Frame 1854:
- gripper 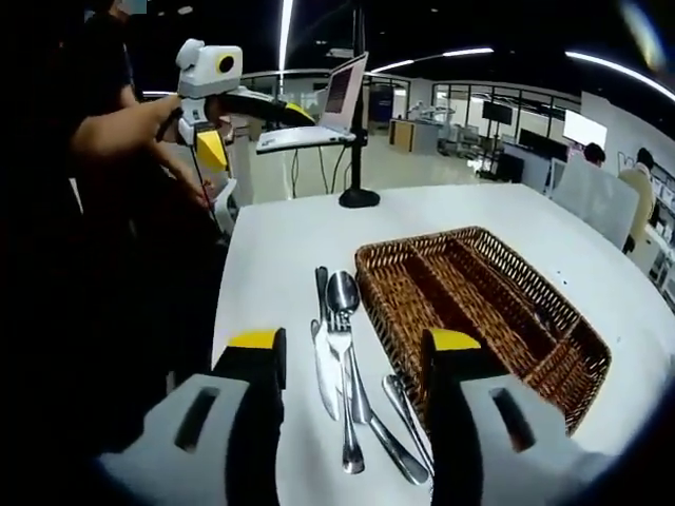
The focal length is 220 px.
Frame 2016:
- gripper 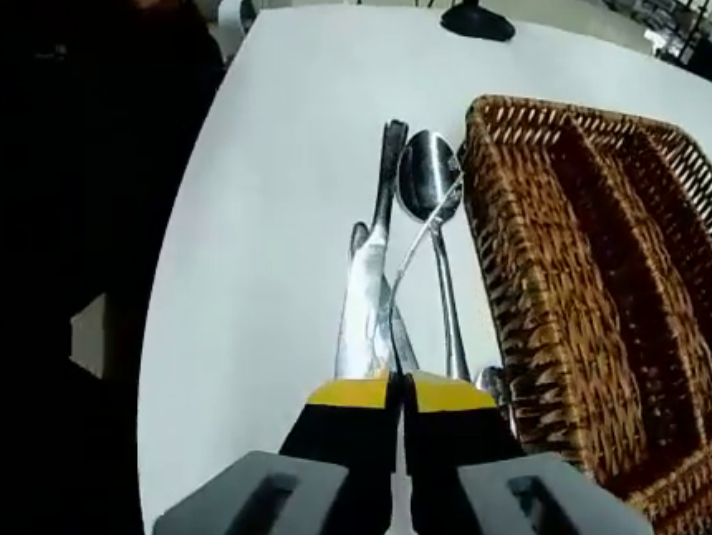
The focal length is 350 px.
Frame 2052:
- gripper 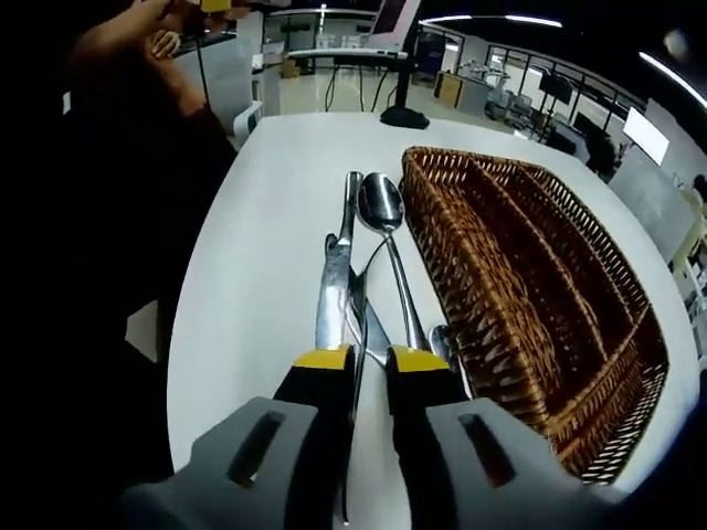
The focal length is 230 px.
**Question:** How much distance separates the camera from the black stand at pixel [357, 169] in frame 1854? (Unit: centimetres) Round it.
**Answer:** The black stand at pixel [357, 169] in frame 1854 sits about 79 centimetres away.

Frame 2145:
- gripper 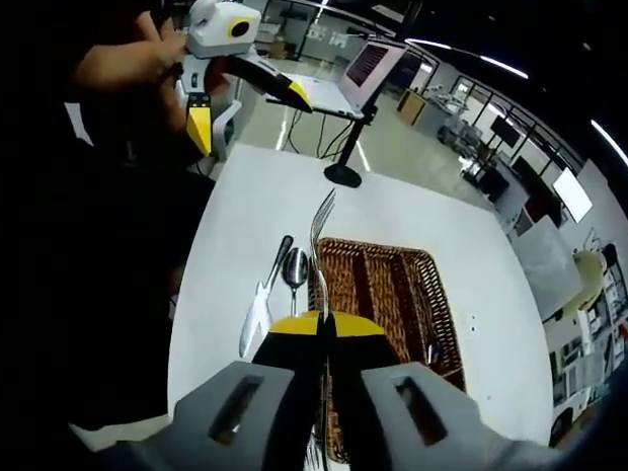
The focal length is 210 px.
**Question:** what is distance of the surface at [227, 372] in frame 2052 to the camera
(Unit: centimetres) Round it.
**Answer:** 11 centimetres, roughly.

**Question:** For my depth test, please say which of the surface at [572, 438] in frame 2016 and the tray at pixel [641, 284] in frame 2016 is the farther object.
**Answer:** The tray at pixel [641, 284] in frame 2016, by depth.

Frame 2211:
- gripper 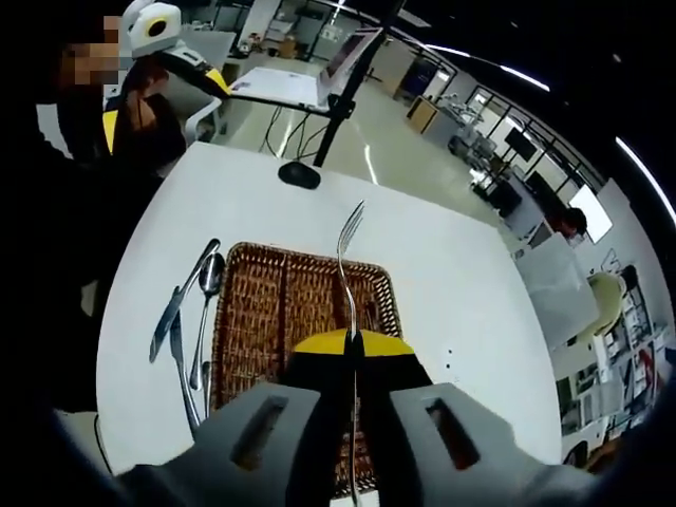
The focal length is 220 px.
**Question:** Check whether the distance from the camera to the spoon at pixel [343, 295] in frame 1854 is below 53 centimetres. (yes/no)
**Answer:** Yes

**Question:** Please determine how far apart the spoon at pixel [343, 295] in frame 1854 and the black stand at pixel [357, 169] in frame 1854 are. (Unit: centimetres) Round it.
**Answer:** Straight line: 60 centimetres.

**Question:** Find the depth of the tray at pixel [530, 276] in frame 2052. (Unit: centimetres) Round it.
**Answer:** It's 16 centimetres away.

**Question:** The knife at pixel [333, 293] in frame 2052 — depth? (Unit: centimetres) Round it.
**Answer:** About 16 centimetres from the camera.

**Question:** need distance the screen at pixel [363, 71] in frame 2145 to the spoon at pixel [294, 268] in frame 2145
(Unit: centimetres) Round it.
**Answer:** About 62 centimetres, straight-line.

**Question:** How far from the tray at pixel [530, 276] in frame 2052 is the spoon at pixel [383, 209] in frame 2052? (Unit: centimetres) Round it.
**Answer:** approx 14 centimetres

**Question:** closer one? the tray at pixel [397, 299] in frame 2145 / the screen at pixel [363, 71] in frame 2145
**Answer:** That would be the tray.

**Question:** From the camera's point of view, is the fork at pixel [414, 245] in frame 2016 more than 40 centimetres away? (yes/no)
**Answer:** No

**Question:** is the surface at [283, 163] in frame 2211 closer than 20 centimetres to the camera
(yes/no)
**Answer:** No

